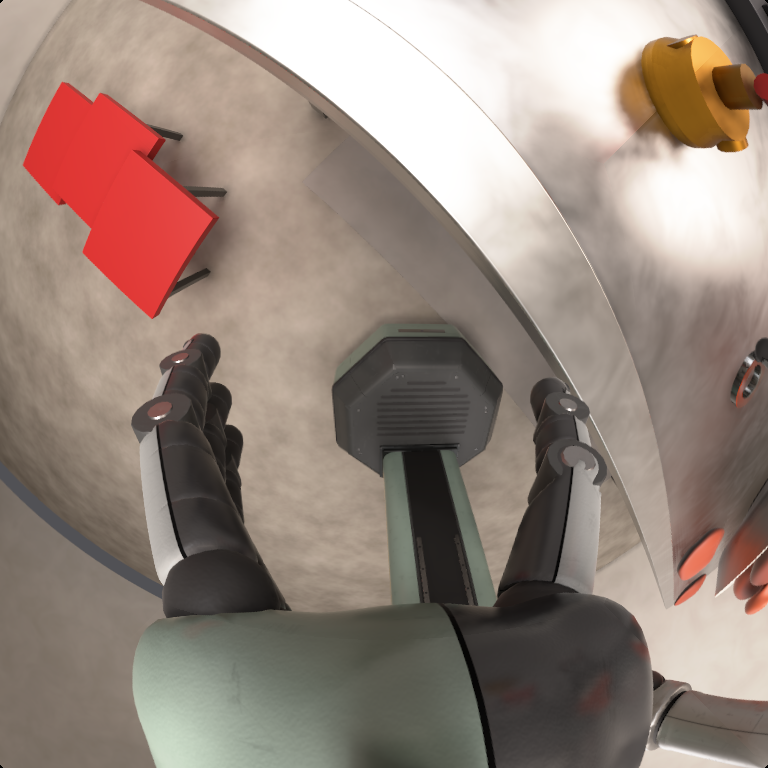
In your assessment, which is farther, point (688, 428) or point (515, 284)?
point (688, 428)

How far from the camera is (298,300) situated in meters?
0.999

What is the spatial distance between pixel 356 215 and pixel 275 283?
1.087ft

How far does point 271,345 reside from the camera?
1.073 metres

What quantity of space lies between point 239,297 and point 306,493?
944mm

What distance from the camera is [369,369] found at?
35.26 inches

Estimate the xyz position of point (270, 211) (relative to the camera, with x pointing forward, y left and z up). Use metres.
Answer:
(0.847, 0.342, 0.520)

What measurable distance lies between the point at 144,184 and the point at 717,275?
0.925 m

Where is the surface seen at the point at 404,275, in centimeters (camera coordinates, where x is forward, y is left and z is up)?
(97.2, -6.4, 33.7)

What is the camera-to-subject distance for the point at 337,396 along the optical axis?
0.944 metres

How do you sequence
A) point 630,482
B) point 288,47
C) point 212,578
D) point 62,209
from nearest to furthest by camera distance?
point 212,578 < point 288,47 < point 630,482 < point 62,209

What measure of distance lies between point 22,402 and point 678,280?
266.1 cm

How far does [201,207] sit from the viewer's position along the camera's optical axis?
0.539 metres

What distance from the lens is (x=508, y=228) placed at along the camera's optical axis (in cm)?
12.3

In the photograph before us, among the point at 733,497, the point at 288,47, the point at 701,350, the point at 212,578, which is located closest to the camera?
the point at 212,578

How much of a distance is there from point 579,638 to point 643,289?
211 mm

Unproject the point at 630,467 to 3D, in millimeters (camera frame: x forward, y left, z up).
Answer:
(211, -205, -69)

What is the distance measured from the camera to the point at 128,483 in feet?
4.725

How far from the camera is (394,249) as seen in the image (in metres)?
0.929

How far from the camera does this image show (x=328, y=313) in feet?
3.370

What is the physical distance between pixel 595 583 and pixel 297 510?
291.3 cm

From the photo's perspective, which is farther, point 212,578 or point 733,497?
point 733,497
